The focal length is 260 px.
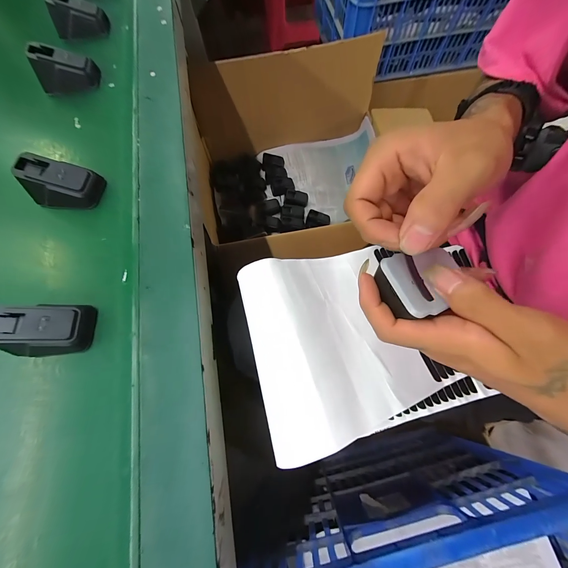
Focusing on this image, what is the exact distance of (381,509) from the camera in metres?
0.363

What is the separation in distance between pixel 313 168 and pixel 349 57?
0.267 m

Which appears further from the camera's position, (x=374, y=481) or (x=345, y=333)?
(x=374, y=481)

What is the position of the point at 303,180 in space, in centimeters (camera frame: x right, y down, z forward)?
(5.8, -31.1, 78.2)

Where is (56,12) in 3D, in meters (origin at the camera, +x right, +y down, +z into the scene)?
(-0.312, -0.372, 0.357)

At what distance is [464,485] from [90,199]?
1.956 feet

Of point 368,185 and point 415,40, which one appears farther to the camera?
point 415,40

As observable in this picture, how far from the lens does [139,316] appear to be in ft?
0.777

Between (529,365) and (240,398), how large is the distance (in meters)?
0.499

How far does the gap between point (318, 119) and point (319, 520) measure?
2.947 ft

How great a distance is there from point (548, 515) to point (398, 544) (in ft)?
0.487

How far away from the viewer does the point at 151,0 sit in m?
0.387

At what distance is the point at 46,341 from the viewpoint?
0.212 m

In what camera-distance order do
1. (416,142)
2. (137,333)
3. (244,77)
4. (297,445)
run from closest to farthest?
(416,142)
(297,445)
(137,333)
(244,77)

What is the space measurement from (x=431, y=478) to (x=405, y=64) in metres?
1.003

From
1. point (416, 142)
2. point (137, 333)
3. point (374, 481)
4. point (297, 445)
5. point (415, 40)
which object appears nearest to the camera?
point (416, 142)

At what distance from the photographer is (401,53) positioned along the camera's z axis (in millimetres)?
720

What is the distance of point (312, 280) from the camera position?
0.874 ft

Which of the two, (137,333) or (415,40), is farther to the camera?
(415,40)

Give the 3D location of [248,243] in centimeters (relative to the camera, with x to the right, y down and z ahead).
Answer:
(-8.7, -9.9, 63.4)

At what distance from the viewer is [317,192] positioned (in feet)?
2.518

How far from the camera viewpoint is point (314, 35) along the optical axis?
1.334 meters

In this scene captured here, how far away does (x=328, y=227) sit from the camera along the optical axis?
0.634 m
